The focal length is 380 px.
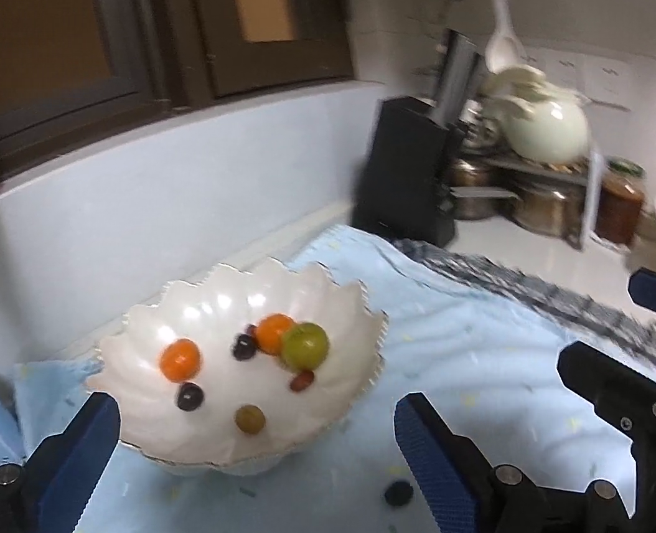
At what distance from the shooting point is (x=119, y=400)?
0.990 ft

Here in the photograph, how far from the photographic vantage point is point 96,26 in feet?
1.292

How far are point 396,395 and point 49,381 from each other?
357mm

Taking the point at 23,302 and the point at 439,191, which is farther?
the point at 439,191

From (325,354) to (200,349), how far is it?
0.148 metres

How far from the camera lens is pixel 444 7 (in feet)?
1.928

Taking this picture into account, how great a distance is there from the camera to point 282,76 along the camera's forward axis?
1.896ft

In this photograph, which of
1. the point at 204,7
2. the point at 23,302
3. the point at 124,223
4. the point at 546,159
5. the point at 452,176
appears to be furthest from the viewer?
the point at 452,176

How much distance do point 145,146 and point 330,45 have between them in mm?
453

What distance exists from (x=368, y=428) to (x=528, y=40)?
747mm

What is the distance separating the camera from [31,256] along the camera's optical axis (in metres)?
0.295

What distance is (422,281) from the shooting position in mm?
507

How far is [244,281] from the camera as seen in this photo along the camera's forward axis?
45.0cm

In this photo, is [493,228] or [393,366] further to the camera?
[493,228]

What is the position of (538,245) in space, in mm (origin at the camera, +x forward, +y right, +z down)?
(589, 365, -42)

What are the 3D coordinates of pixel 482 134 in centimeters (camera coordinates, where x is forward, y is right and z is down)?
(61.5, 28.2, -23.2)

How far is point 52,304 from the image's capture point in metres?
0.323

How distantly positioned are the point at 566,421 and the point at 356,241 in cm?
38.2

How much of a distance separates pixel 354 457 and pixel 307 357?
0.105 metres

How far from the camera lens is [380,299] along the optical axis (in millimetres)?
480

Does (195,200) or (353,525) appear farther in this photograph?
(195,200)

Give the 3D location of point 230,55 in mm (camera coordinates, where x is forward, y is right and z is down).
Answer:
(490, -129, -314)

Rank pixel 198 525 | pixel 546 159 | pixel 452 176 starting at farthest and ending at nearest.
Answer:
pixel 452 176
pixel 546 159
pixel 198 525
